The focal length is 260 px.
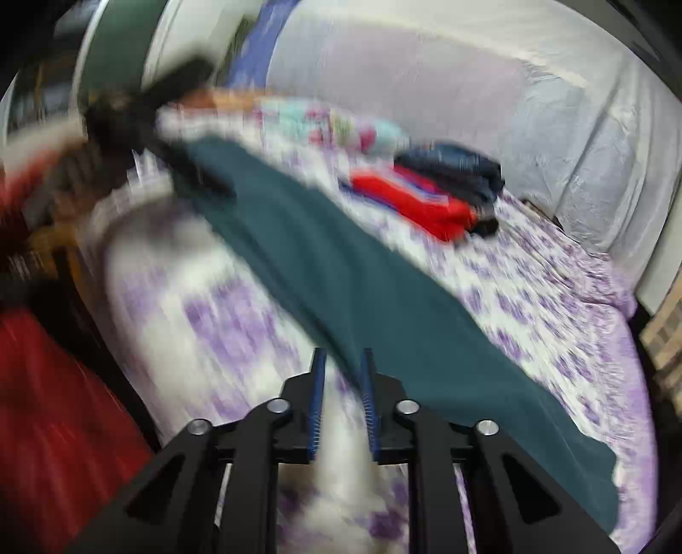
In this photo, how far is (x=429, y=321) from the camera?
193mm

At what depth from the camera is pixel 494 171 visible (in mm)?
439

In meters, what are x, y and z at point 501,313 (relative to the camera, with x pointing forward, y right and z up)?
(0.272, 0.190, -0.028)

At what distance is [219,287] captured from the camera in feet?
0.504

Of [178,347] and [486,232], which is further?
[486,232]

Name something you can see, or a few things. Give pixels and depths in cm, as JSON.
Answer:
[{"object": "teal pants", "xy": [384, 307], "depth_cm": 18.9}]

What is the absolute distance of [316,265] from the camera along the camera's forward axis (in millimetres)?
195

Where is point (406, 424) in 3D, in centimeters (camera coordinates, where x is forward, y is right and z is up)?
(6.9, 1.9, -4.0)

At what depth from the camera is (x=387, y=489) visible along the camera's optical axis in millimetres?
96

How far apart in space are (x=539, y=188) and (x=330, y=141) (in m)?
0.664

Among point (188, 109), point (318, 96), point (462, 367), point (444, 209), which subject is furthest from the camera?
point (318, 96)

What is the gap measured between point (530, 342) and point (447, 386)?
18.1 cm

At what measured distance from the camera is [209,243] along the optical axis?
0.183m

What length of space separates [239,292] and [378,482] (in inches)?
5.31

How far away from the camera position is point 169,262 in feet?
0.507

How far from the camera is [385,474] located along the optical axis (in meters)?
0.102

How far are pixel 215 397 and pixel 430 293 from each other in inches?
7.29

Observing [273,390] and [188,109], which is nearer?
[273,390]
